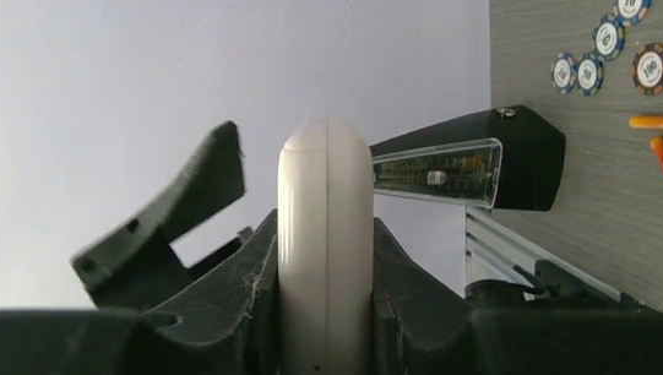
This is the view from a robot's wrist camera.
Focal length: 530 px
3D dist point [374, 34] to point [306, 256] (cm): 67
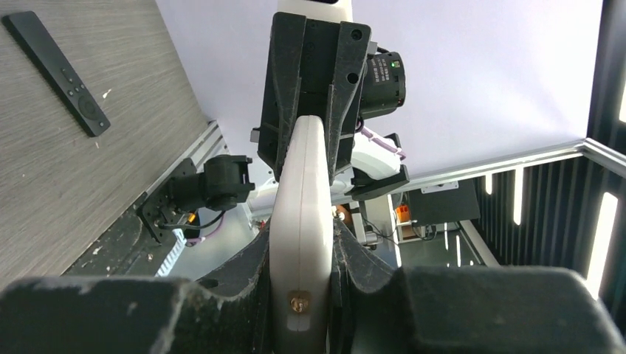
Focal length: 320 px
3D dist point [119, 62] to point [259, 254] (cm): 56
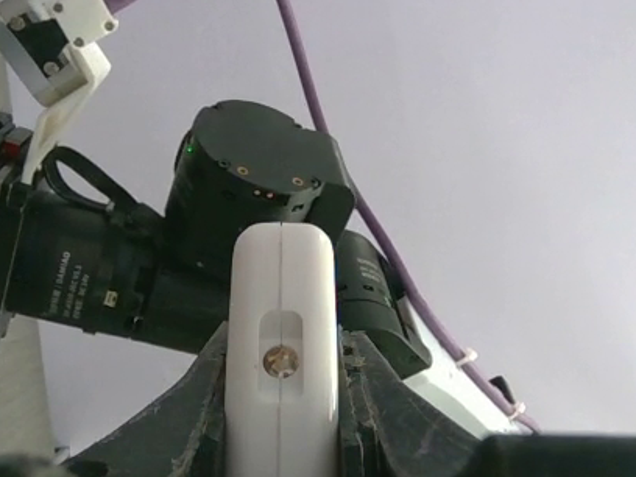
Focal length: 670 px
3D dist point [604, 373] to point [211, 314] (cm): 78
